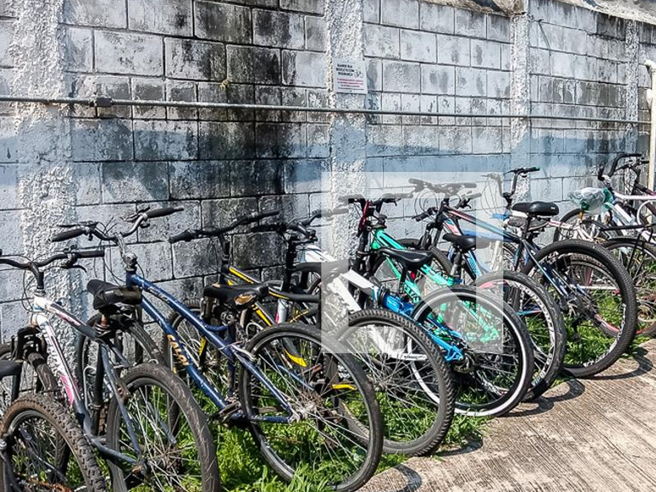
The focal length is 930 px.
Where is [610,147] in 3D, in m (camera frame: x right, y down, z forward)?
(2.88, -1.00, 9.30)

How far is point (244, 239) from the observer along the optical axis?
5.97 m

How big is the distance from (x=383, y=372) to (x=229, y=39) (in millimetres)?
2338

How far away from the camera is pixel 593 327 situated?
598cm

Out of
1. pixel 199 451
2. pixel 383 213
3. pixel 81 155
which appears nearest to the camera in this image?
pixel 199 451

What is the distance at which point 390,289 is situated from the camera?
5322 mm

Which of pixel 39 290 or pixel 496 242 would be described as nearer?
pixel 39 290

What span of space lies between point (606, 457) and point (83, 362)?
2.70 m

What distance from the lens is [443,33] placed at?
7.27 m

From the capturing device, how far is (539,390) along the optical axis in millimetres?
5441

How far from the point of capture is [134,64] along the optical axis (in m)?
5.42

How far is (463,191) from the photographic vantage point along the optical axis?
24.4 ft

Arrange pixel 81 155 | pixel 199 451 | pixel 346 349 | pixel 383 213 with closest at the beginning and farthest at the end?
pixel 199 451, pixel 346 349, pixel 81 155, pixel 383 213

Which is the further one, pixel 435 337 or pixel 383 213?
pixel 383 213

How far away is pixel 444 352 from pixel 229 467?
1.24 metres

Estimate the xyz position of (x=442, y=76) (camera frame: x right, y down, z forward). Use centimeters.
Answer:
(90, -134, 728)

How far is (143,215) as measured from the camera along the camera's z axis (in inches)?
186

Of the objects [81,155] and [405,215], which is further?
[405,215]

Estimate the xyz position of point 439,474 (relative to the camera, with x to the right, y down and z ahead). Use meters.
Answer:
(0.55, 1.14, 4.57)

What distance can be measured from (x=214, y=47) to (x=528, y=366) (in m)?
2.69

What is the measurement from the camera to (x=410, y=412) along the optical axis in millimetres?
4949

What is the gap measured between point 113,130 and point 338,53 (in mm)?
1830

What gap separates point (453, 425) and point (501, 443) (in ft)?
0.95
